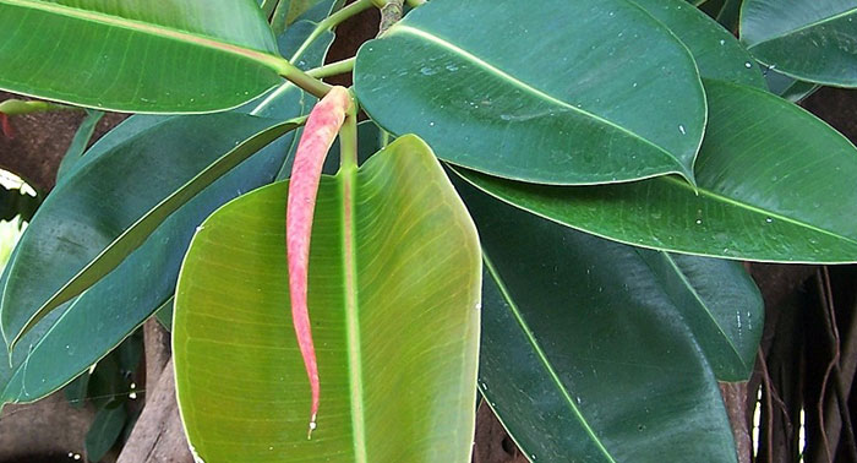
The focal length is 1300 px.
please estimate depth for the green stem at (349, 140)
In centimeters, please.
About 59.7 cm.
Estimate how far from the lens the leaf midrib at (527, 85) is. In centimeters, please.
About 58.4 cm.
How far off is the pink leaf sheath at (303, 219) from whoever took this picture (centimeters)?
About 50.3 cm.
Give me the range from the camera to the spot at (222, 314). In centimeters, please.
About 52.7 cm.
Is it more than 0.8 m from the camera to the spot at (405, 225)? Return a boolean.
False
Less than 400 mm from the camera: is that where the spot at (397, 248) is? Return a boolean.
False
